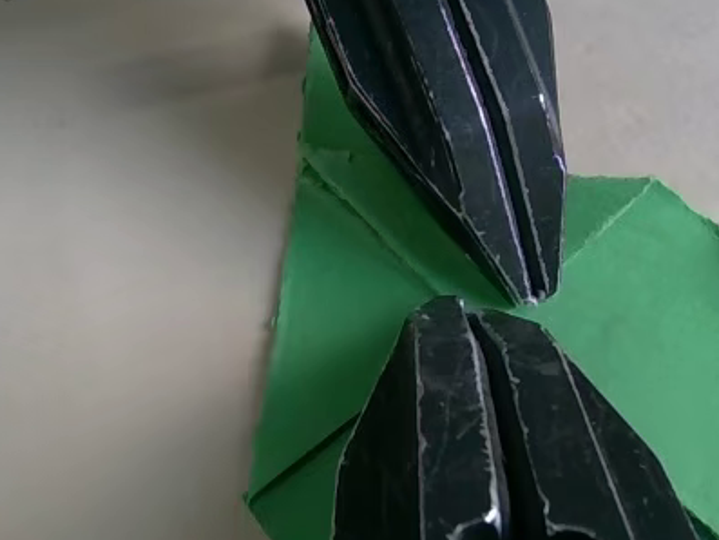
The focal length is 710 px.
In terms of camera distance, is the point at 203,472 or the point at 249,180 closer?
the point at 203,472

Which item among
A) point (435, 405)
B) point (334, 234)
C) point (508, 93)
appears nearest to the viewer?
point (435, 405)

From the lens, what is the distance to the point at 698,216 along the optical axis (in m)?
0.114

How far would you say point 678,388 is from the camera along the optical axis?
9.9 cm

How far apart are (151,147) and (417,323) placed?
0.221 feet

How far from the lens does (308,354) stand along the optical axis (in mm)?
107

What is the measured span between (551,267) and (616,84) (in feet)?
0.180

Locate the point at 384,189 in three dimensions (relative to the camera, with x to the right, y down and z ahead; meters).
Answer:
(0.004, -0.014, 0.121)

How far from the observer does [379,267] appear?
11.4 cm

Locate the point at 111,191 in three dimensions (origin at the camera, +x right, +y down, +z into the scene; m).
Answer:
(-0.043, -0.014, 0.127)

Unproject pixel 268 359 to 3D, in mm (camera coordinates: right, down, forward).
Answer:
(-13, 13, 108)

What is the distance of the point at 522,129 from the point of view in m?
0.098

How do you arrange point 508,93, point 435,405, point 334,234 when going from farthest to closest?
point 334,234, point 508,93, point 435,405

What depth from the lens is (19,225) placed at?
0.404ft

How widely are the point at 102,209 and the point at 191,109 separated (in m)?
0.026

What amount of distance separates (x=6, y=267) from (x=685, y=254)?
4.31 inches

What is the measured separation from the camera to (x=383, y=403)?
2.96 inches

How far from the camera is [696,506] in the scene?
0.090 meters

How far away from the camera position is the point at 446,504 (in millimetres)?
57

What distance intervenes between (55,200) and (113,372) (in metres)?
0.036

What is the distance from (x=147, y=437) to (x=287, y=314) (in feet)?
0.086

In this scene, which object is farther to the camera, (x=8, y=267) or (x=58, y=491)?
(x=8, y=267)

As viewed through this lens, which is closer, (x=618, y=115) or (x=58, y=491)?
(x=58, y=491)
